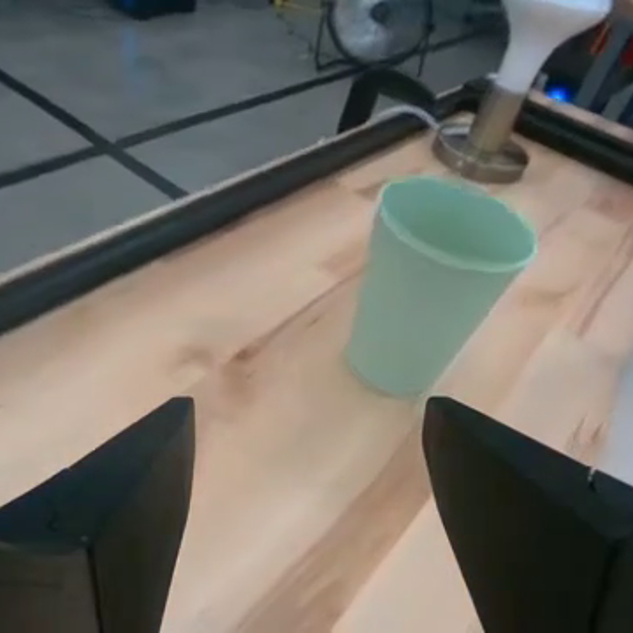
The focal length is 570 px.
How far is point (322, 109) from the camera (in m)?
2.867
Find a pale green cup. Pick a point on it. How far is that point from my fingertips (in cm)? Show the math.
Where the fingertips would meet: pixel (320, 421), depth ≈ 11.0 cm
Pale green cup: pixel (449, 264), depth ≈ 25.6 cm
Ahead = object depth − fingertip depth = 25.6 − 11.0 = 14.6 cm
Right of the fingertips ≈ 7.2 cm
Down from the fingertips ≈ -4.5 cm
Straight-line distance = √(ahead² + right² + down²) = √(14.6² + 7.2² + (-4.5)²) = 16.9 cm
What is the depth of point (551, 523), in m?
0.068
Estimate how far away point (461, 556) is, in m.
0.090
